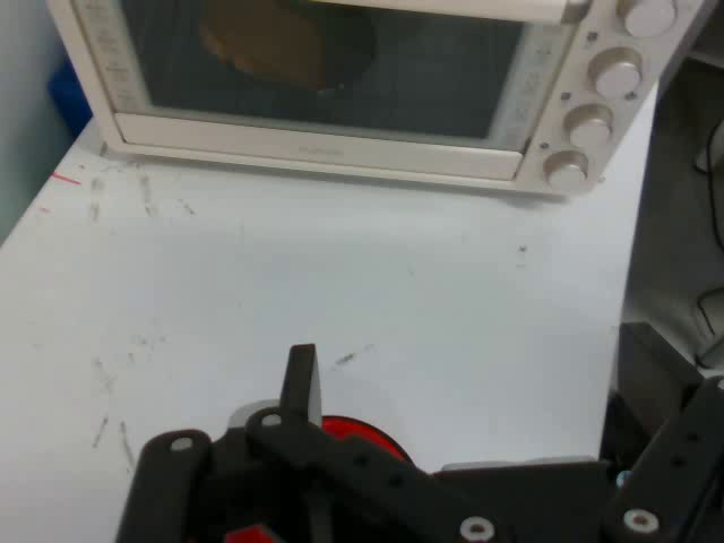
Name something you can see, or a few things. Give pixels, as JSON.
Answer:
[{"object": "bowl", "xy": [359, 433]}]

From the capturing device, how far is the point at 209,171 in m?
0.751

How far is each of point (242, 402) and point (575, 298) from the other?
0.348m

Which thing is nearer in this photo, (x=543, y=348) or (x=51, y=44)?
(x=543, y=348)

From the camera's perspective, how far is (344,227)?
725mm

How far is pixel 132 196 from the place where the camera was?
728 mm

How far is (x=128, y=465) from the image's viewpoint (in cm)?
58.8

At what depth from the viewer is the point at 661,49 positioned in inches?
21.18

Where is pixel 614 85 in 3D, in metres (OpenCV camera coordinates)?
(0.206, -0.152, 0.564)

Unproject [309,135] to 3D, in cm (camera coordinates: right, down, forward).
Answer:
(-5.3, -13.4, 67.8)

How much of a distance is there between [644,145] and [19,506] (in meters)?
0.746

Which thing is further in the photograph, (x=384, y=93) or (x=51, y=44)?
(x=51, y=44)

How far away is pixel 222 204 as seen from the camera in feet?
2.394

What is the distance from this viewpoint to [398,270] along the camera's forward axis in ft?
2.306

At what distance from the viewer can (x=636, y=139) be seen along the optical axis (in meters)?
0.819

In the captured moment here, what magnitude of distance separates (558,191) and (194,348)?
0.395 metres

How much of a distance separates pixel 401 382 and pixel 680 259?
65.31 inches
